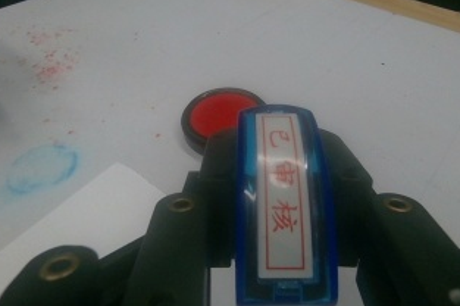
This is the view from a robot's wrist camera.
How wide is the glossy blue plastic stamp at x=285, y=211 from the gripper's point of view? about 2.3 cm
Nearer to camera: the paper at x=102, y=218, or the glossy blue plastic stamp at x=285, y=211? the glossy blue plastic stamp
The glossy blue plastic stamp at x=285, y=211: how long? about 5.2 cm
Q: distance between the glossy blue plastic stamp at x=285, y=211 and the paper at x=102, y=218? about 16.5 cm
